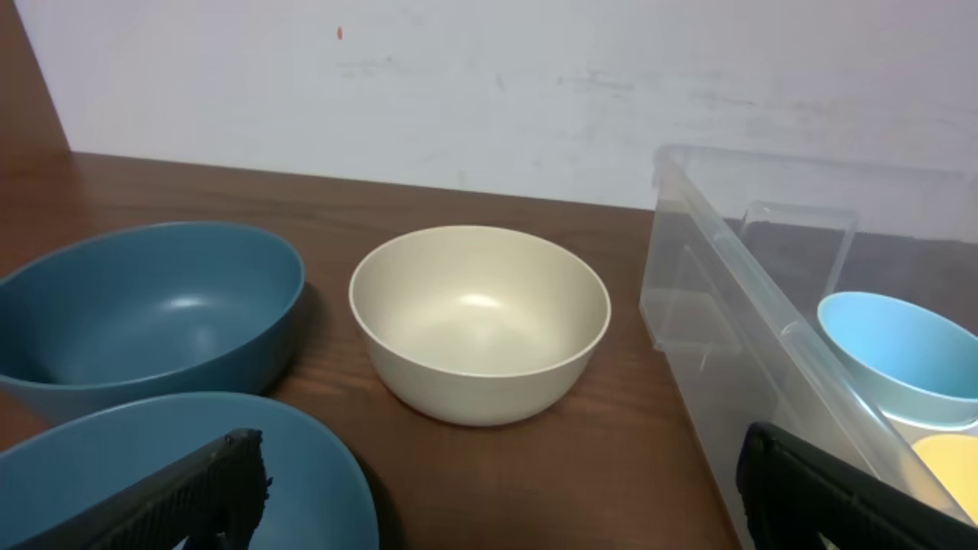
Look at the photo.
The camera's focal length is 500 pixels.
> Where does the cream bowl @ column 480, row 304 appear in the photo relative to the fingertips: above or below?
In the photo, the cream bowl @ column 480, row 304 is above the fingertips.
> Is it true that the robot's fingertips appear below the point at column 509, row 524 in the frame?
No.
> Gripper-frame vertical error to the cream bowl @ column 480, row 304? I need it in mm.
The up/down offset of the cream bowl @ column 480, row 304 from the tool axis, in the end effector's frame, is 119 millimetres down.
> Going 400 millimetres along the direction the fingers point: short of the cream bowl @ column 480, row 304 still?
no
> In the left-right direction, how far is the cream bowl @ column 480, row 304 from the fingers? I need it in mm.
9 millimetres left to line up with the cream bowl @ column 480, row 304.
